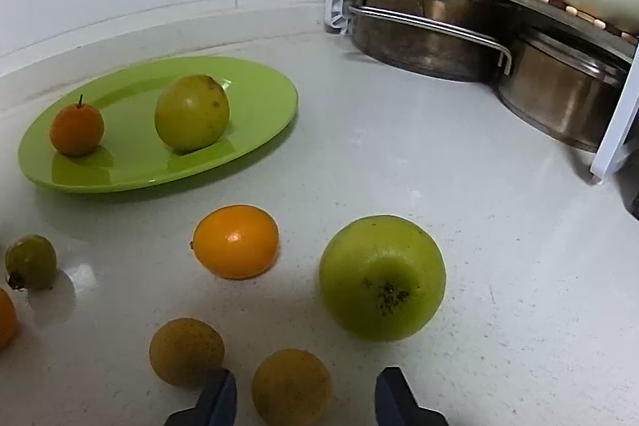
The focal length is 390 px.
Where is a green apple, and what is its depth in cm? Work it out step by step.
Location: (383, 268)
Edge pixels: (319, 278), (445, 278)
Size in pixels = 445 − 319 = 126 px
Actual size ≈ 4.7 cm
Distance = focal length × actual size / size in pixels = 390 × 4.7 / 126 = 14.5 cm
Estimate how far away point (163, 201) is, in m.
0.22
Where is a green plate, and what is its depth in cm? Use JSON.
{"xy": [130, 158], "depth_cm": 24.0}
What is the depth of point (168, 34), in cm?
38.3
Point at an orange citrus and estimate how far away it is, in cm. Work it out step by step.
Location: (234, 242)
Edge pixels: (191, 242), (278, 242)
Size in pixels = 278 − 191 = 87 px
Actual size ≈ 3.8 cm
Distance = focal length × actual size / size in pixels = 390 × 3.8 / 87 = 17.0 cm
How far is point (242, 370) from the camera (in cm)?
15.1
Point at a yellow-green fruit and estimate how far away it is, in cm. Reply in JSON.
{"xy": [191, 114], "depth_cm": 21.5}
